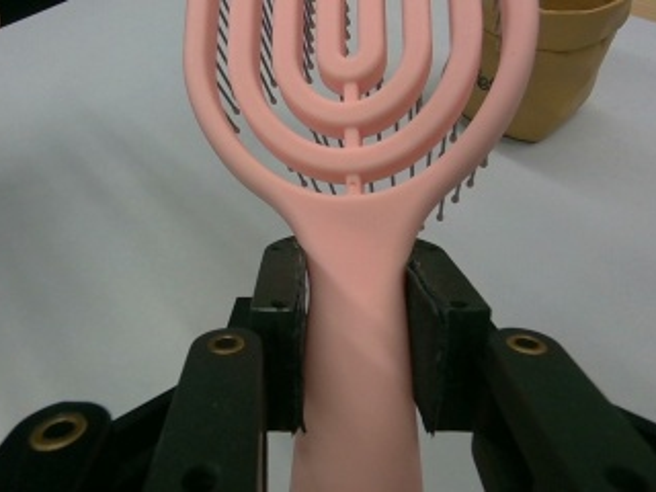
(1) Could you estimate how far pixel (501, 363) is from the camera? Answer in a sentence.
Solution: The z-distance from the camera to pixel (501, 363) is 6.7 centimeters.
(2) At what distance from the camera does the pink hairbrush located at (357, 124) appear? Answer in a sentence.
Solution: From where the picture was taken, the pink hairbrush located at (357, 124) is about 9.5 centimeters away.
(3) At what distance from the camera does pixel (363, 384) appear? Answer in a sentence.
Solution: The range from the camera to pixel (363, 384) is 8.5 centimeters.
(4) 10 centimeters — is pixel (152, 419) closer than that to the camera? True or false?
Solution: True
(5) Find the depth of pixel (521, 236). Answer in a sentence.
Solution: The depth of pixel (521, 236) is 22.4 centimeters.
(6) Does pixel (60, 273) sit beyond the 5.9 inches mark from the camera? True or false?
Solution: True
